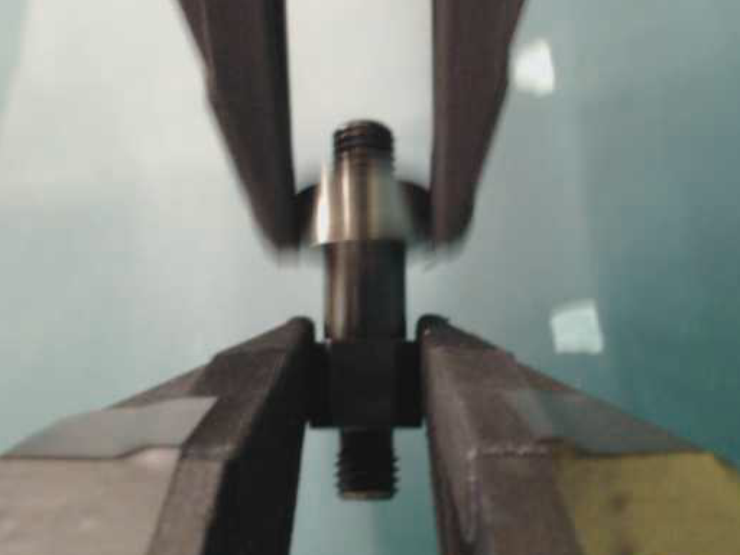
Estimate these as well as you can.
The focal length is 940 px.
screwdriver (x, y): not in the image
farther item, point column 2, row 534 vs point column 716, row 175: point column 716, row 175
farther from lens, point column 723, row 197 or point column 470, row 55: point column 723, row 197
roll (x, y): no roll visible
shaft position in the image: column 363, row 270
